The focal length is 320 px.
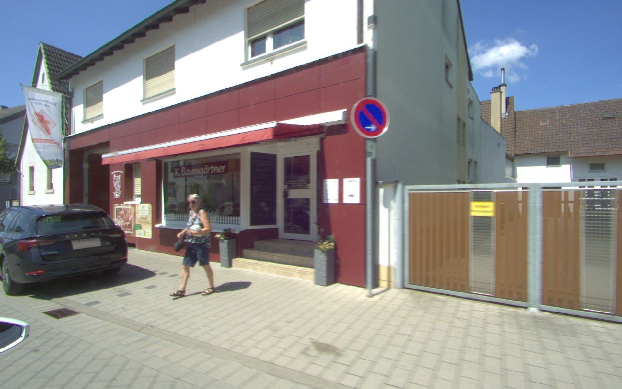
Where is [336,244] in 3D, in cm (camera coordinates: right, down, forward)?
(46, 76, 575)

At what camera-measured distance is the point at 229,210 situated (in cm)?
799

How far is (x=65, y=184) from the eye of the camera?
1387 centimetres

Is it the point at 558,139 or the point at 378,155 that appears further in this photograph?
the point at 558,139

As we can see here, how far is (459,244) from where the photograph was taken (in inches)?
191

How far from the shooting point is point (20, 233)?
5240 millimetres

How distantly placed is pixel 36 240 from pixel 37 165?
1538 centimetres

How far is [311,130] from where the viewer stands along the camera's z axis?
6.14 metres

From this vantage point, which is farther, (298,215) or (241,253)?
(298,215)

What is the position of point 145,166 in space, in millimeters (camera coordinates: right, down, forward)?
(-5066, -986, 9710)

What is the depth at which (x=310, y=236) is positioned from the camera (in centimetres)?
740

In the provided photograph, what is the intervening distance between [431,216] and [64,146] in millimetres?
15710

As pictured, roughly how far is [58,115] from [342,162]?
13.4 meters

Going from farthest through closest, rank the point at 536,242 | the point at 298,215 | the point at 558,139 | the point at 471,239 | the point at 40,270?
1. the point at 558,139
2. the point at 298,215
3. the point at 40,270
4. the point at 471,239
5. the point at 536,242

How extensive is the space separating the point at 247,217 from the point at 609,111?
2788cm

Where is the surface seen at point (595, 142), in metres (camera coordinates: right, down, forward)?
(18.47, -3.64, 20.70)

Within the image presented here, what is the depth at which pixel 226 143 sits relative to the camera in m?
5.42

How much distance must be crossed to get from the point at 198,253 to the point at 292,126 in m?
2.84

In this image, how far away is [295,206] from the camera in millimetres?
10463

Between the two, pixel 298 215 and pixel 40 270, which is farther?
pixel 298 215

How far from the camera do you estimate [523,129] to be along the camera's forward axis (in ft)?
80.4

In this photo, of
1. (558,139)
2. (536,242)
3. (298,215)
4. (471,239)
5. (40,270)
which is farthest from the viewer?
(558,139)

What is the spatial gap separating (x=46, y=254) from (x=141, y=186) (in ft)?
18.3
